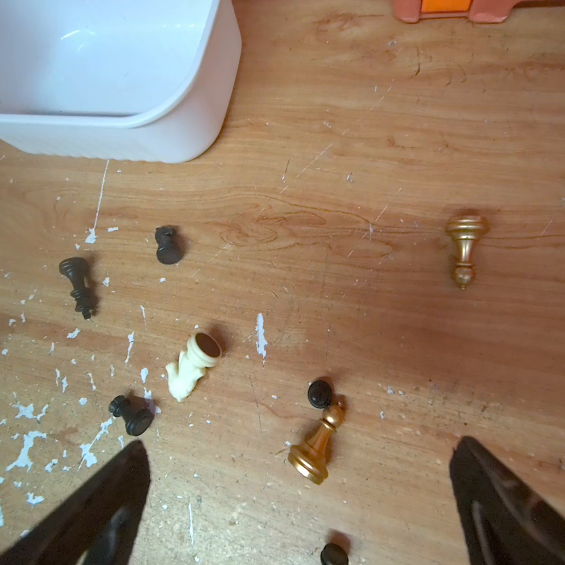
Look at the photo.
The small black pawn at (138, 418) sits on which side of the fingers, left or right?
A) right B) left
B
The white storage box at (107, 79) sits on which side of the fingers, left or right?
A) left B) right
A
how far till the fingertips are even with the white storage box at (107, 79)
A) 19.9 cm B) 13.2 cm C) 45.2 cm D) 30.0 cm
D
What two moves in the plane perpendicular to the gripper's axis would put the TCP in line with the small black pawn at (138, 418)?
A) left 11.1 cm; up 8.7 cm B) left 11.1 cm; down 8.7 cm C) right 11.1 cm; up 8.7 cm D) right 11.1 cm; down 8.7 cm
B
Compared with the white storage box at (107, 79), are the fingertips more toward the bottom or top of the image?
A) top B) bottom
B
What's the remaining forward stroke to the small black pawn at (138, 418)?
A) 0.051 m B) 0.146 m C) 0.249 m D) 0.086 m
D
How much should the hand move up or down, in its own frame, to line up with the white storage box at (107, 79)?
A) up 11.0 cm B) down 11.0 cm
A
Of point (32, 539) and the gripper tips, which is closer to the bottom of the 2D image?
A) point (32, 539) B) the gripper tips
A
